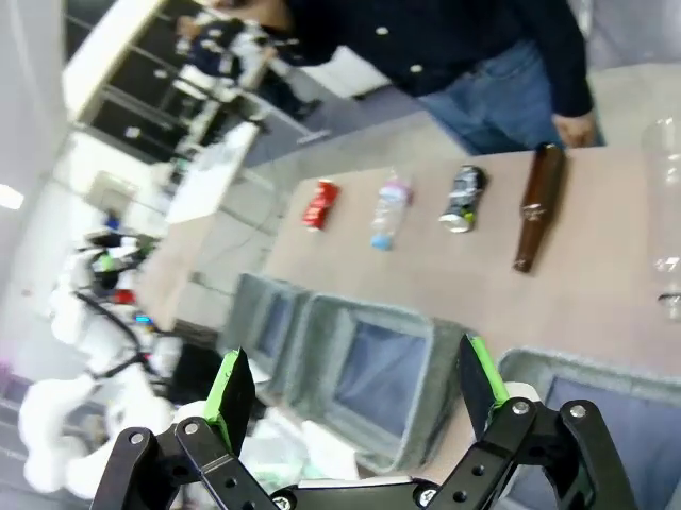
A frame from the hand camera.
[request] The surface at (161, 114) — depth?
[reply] 4.958m.
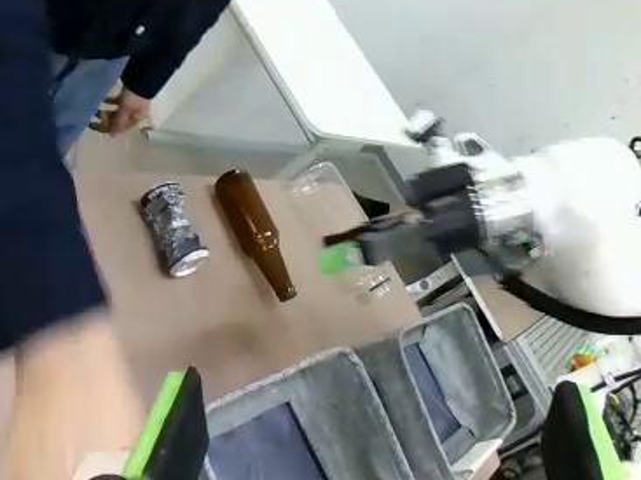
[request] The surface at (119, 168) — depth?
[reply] 2.141m.
